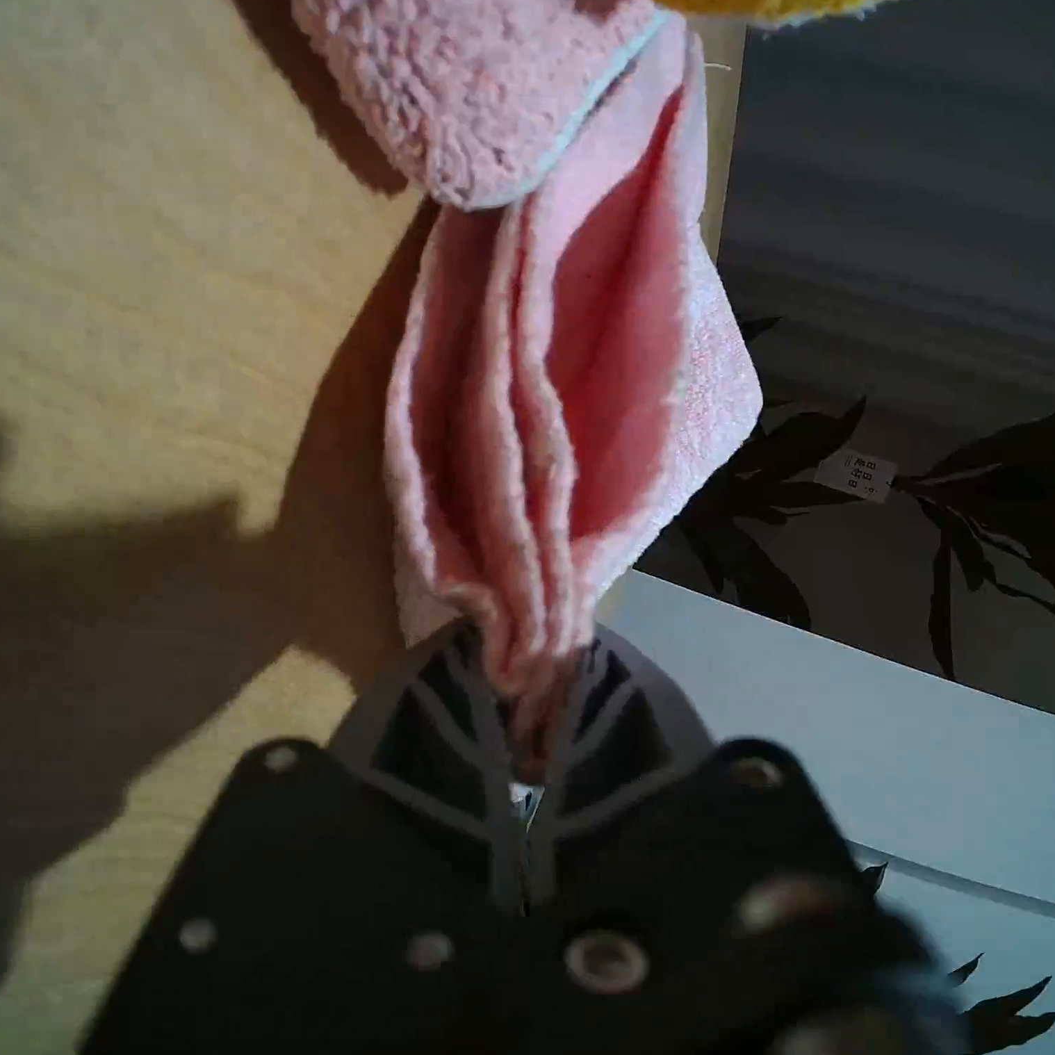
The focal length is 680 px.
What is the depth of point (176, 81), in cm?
6.3
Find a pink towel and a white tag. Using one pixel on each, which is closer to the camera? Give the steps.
Pink towel: pixel (591, 393), depth ~ 13.3 cm
White tag: pixel (857, 474), depth ~ 113.6 cm
Comparison: 13.3 < 113.6
Closer: pink towel
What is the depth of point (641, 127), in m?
0.132
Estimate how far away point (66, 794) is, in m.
0.076
